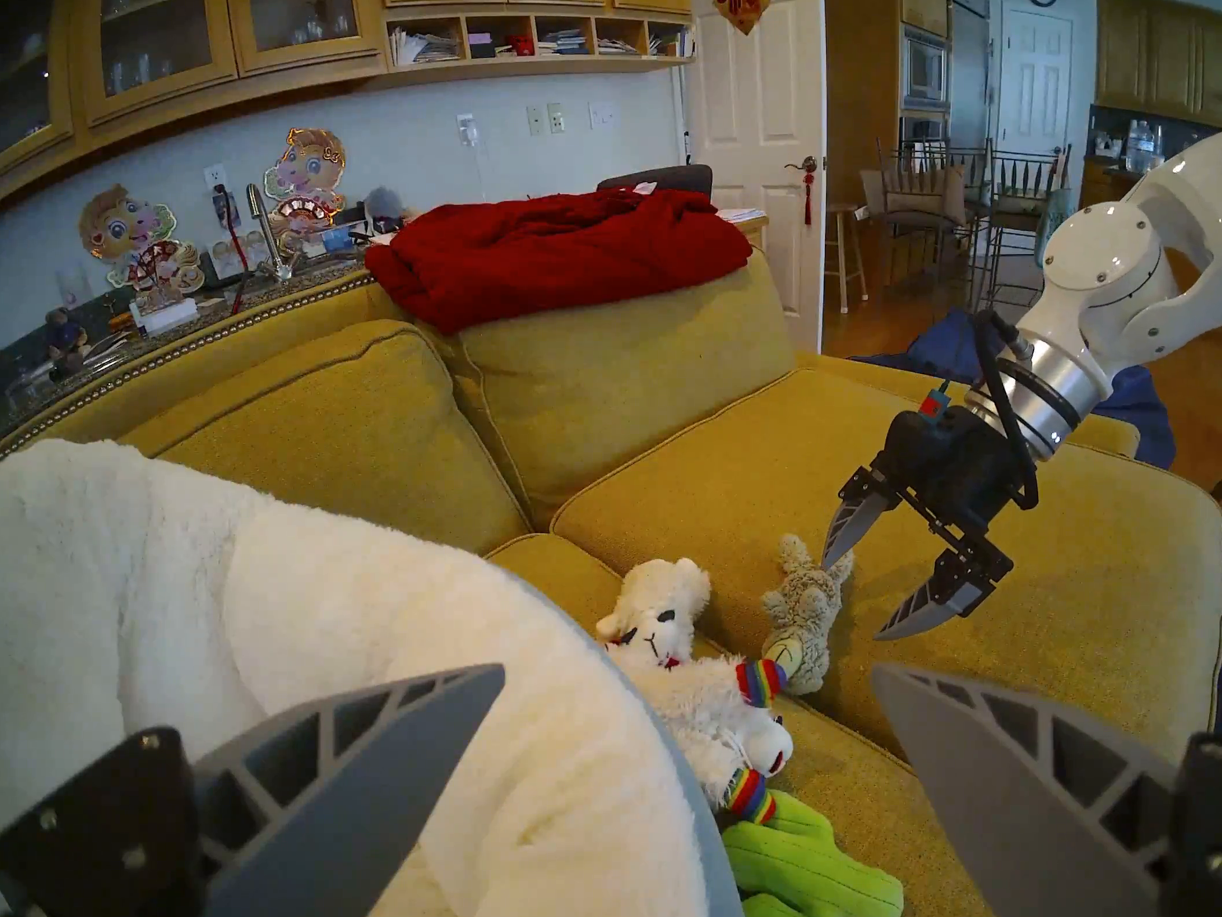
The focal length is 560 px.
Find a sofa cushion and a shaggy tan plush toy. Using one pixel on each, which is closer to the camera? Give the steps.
Sofa cushion: at (564, 391), depth ≈ 72.7 cm
Shaggy tan plush toy: at (802, 607), depth ≈ 46.0 cm
Comparison: 46.0 < 72.7
Answer: shaggy tan plush toy
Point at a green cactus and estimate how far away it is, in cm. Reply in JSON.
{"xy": [806, 887], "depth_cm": 28.8}
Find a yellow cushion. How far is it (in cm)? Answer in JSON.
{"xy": [348, 423], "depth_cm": 55.3}
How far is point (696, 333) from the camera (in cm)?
85.0
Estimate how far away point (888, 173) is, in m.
2.981
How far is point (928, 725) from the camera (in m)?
0.087
